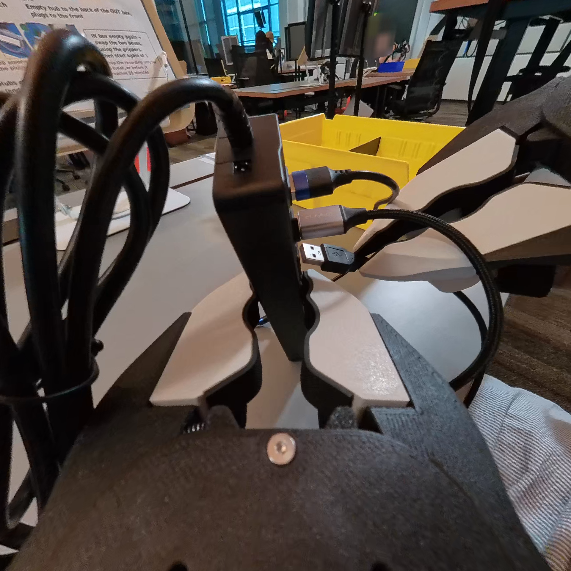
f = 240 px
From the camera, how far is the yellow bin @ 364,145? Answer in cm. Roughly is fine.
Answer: Approximately 42 cm.
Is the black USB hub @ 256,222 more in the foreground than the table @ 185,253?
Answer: yes
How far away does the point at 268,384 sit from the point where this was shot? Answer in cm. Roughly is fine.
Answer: Close to 19 cm.
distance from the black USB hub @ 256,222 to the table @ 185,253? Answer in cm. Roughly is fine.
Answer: Just about 30 cm.
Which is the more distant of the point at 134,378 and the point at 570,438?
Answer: It's the point at 570,438.
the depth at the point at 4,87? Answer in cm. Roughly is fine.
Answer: It's roughly 26 cm from the lens.
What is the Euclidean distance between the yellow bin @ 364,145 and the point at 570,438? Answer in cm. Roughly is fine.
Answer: Straight line: 45 cm.
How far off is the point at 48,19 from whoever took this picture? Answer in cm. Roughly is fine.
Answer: It's 28 cm away.
